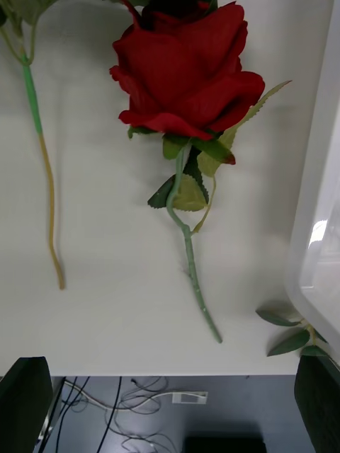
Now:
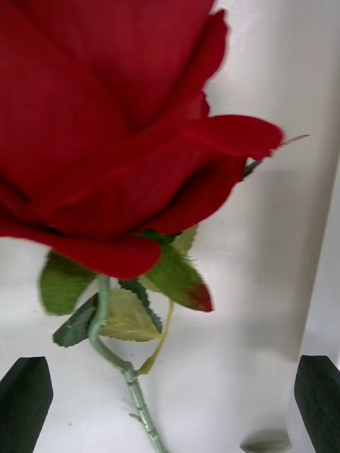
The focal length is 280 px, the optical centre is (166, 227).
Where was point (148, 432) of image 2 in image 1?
[193, 285]
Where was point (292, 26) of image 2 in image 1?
[295, 13]
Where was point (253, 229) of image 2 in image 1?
[268, 144]
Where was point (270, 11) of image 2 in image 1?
[281, 6]
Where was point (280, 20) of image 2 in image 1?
[288, 11]
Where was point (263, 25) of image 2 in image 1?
[277, 14]
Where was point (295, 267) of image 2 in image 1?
[295, 172]
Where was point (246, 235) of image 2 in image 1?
[263, 148]
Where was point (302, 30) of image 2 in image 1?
[301, 15]
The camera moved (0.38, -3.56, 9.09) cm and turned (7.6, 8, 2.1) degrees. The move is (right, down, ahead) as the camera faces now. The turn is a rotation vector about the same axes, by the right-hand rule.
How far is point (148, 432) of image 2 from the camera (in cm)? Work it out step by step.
In image 1: (193, 285)
Lens distortion: small
Without the rotation = (193, 285) rotated by (-7.6, -8, -2.1) degrees = (157, 324)
Shift in y = 324 − 432 = -108 px
Pixels from centre = 324 − 227 = 97 px
Depth = (focal length × move down − pixels from centre × move ahead) / shift = (280 × (-3.56) − 97 × 9.09) / (-108) = (-996.8 − 881.73) / (-108) = -1878.53 / (-108) = 17.4 cm
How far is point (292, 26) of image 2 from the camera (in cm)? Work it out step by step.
In image 1: (295, 13)
Lens distortion: too large to triangulate
Depth by eye ≈ 9.5 cm
